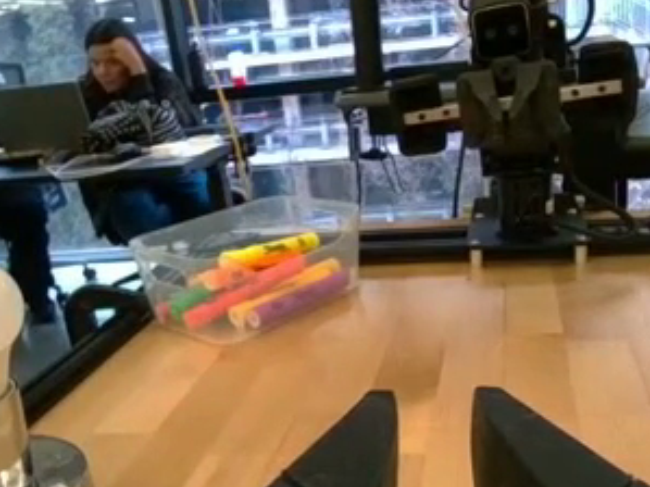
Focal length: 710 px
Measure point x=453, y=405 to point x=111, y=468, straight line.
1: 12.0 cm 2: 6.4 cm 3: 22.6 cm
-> 3
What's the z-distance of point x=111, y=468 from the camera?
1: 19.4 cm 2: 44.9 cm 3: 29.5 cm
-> 2
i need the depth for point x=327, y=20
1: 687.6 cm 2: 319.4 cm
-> 2
